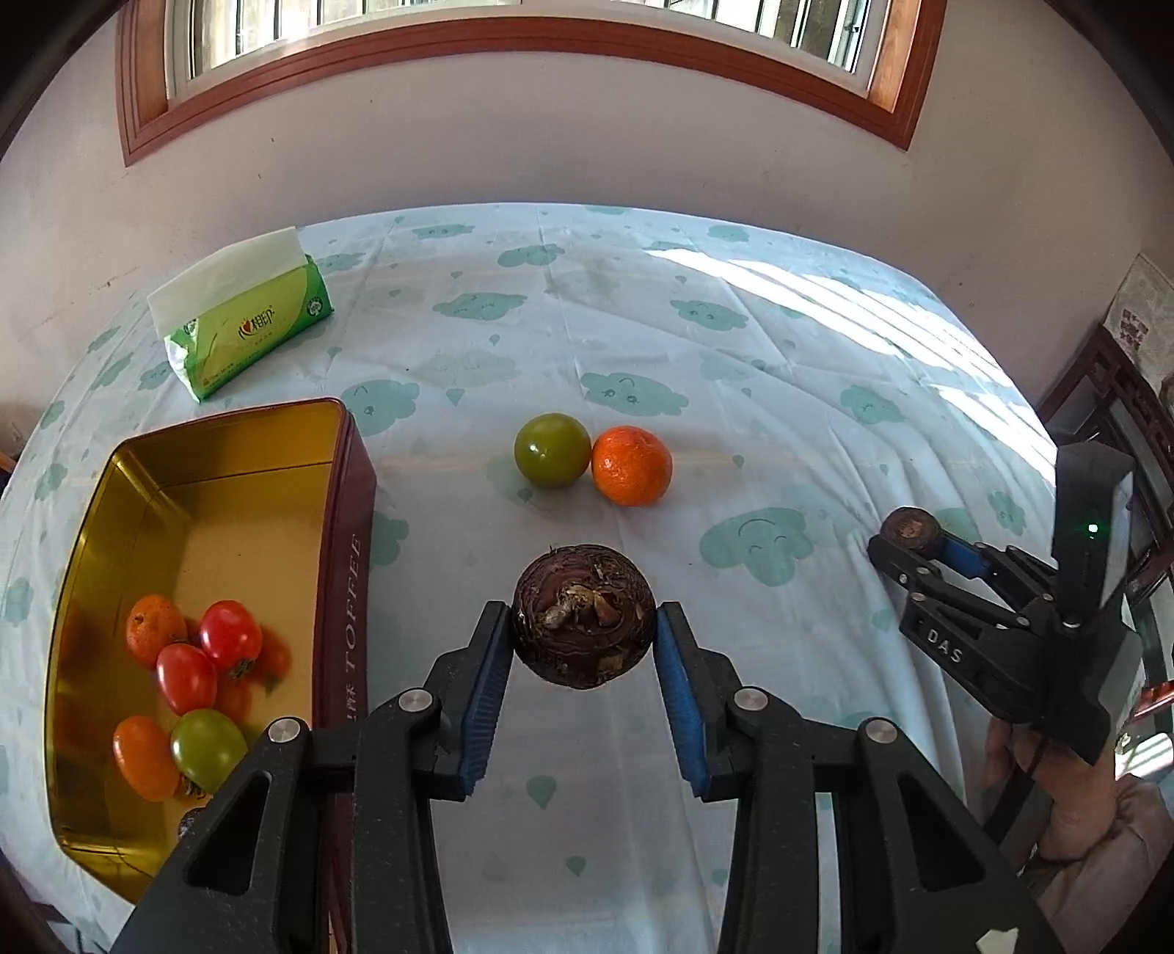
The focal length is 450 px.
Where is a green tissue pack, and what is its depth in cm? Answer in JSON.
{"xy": [254, 293], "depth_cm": 23.8}
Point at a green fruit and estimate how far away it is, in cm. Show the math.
Pixel: (552, 445)
Opposite edges: (513, 450), (591, 450)
Size in the image = 591 - 513 = 78 px
Actual size ≈ 3.6 cm
Depth = focal length · actual size / size in the image = 450 · 3.6 / 78 = 20.8 cm
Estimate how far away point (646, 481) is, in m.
0.207
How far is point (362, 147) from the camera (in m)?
0.506
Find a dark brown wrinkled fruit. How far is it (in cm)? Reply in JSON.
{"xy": [585, 607], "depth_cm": 10.4}
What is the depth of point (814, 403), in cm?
29.1
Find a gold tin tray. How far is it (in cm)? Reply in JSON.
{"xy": [254, 505], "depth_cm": 20.2}
